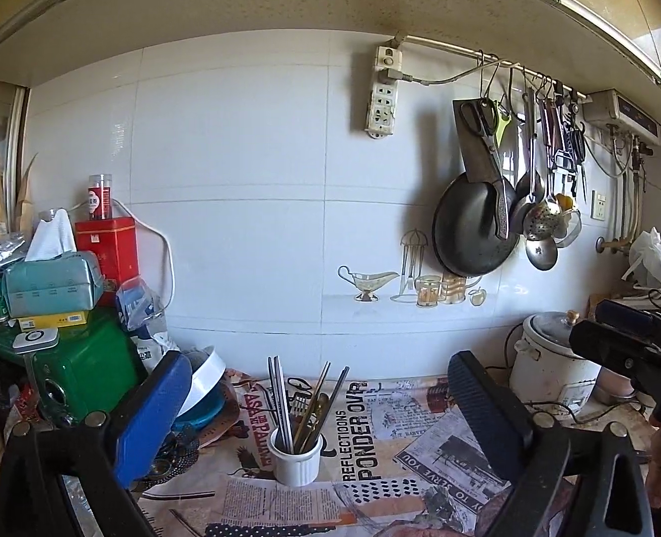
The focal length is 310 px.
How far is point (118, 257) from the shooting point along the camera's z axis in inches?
20.34

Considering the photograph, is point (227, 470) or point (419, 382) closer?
point (227, 470)

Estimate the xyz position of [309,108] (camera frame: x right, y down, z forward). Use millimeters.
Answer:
(-39, -318, 557)

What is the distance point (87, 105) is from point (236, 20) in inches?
16.40

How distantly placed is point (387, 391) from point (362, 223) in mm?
408

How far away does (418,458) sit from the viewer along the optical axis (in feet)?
1.651

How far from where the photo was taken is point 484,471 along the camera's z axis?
1.460ft

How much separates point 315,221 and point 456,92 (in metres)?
0.431

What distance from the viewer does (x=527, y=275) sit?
2.247 feet

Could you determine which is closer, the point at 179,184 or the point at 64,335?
the point at 64,335

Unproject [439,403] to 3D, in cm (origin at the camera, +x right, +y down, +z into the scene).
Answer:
(26.7, 32.9, 67.1)

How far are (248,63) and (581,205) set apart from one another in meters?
0.917

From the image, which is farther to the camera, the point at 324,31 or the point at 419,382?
the point at 419,382

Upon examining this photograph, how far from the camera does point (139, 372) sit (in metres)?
0.522

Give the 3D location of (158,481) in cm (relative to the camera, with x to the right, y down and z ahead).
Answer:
(-29.4, 37.3, 38.2)

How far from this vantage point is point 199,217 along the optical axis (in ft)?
1.945

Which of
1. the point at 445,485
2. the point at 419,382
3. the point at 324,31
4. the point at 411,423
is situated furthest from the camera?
the point at 419,382

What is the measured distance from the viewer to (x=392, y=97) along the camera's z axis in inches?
20.87

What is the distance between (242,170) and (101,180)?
311 mm

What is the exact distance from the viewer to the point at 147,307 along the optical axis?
502 mm

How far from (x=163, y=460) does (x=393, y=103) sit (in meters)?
0.783

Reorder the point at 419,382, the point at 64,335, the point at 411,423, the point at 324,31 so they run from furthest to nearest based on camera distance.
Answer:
the point at 419,382, the point at 411,423, the point at 324,31, the point at 64,335

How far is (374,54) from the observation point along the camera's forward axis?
533 millimetres
